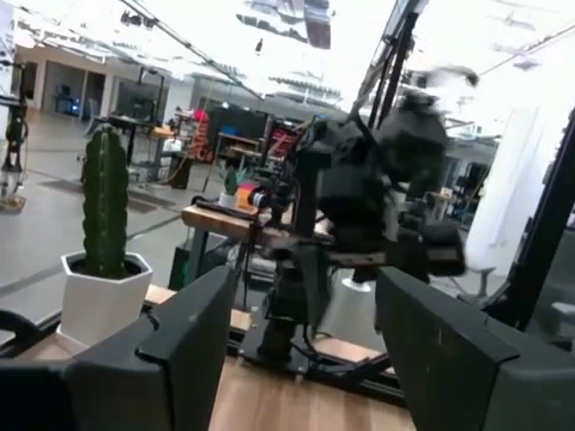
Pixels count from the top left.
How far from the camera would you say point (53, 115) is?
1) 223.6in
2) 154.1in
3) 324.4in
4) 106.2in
1)
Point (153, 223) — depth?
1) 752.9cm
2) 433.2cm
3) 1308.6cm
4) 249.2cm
2)
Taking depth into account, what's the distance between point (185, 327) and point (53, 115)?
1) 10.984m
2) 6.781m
2)
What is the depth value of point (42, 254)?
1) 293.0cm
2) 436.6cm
1)
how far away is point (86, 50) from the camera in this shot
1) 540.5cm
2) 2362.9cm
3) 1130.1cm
1)
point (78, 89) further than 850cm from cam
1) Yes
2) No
2)
